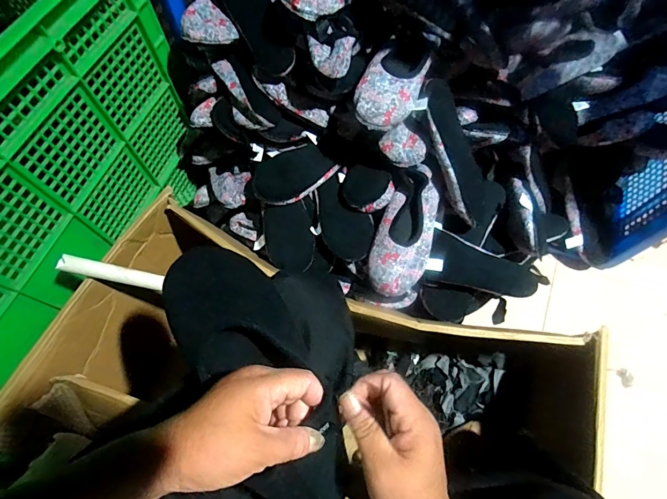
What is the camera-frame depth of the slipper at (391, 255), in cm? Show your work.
Edge pixels: (426, 166), (384, 296)
Actual size across the view ~ 23.6 cm
Apparent size = sqrt((426 - 384)**2 + (296 - 166)**2) = 137 px
Focal length ~ 380 px
Distance from the camera = focal length * actual size / apparent size = 380 * 23.6 / 137 = 65.5 cm
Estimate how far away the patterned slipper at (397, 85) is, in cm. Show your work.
Edge pixels: (392, 40), (392, 127)
Actual size across the view ~ 14.9 cm
Apparent size = 127 - 40 = 87 px
Distance from the camera = focal length * actual size / apparent size = 380 * 14.9 / 87 = 65.1 cm
